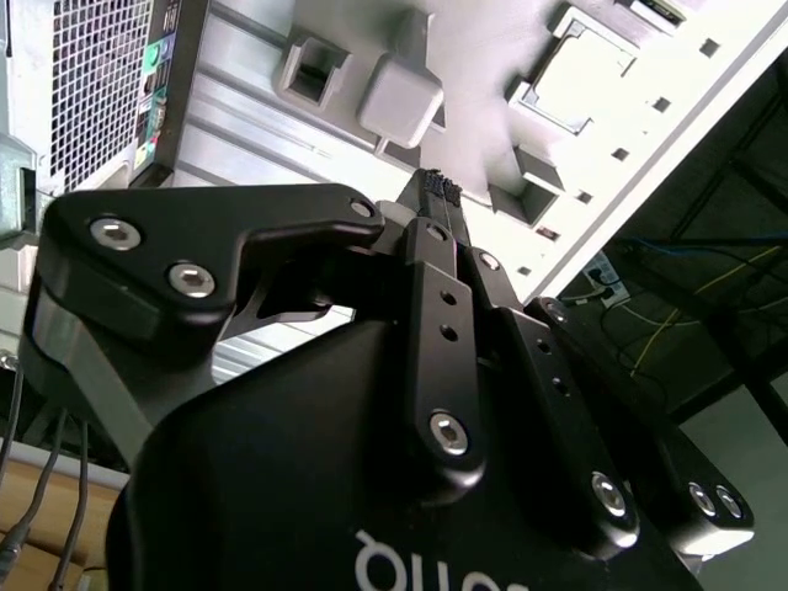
- true width of the grey holder block seen at <313, 62> (metres): 0.036
